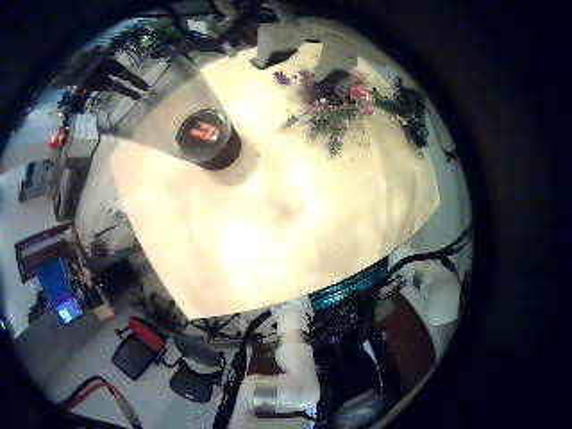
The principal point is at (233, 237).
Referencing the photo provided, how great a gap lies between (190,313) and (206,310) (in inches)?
3.45

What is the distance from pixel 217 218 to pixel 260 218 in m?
0.107

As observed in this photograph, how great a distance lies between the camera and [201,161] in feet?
0.718

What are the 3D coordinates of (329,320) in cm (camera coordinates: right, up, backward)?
(40.0, -34.7, -42.1)

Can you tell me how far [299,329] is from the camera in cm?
28.6

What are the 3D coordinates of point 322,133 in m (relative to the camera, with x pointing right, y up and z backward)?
(0.204, 0.240, -0.217)

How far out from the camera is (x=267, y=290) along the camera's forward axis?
35.7cm

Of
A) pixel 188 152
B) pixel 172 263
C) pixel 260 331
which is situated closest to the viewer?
pixel 188 152

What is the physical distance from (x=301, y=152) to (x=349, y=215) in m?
0.186

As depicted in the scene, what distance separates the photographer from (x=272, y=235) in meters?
0.313

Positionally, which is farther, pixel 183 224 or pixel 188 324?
pixel 188 324

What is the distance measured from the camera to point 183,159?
20.2 cm

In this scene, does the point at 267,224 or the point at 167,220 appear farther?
the point at 167,220

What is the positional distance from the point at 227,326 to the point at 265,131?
5.813 feet

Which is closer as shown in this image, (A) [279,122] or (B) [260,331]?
(A) [279,122]

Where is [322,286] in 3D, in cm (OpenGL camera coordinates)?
(24.7, -13.7, -31.6)

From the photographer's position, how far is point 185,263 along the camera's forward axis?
15.75 inches

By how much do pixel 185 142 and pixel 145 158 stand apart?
1.046 feet

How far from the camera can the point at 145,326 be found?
113.4cm

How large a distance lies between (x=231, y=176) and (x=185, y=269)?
12.09 inches

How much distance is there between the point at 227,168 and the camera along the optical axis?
29.6 centimetres

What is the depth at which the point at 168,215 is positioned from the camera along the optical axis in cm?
36.7

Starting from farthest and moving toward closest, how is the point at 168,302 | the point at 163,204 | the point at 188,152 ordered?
the point at 168,302 > the point at 163,204 > the point at 188,152
